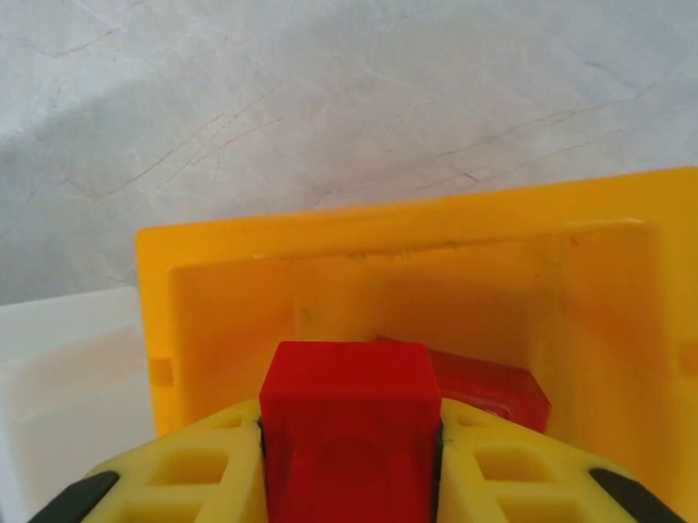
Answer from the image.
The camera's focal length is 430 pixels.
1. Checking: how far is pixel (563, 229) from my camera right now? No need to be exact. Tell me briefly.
8 cm or so.
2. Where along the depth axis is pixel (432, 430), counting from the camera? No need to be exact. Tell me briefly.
7 cm from the camera.
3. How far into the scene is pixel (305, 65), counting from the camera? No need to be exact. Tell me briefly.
About 17 cm.
